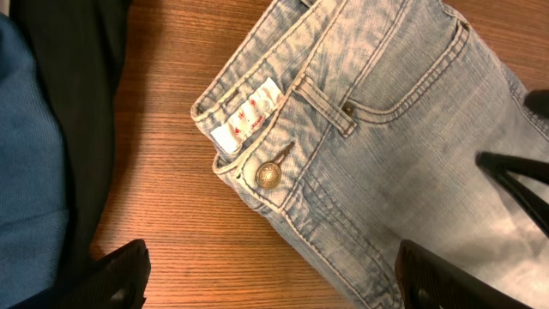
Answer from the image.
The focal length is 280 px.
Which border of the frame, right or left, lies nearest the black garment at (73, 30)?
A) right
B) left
B
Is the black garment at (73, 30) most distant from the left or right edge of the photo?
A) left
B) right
B
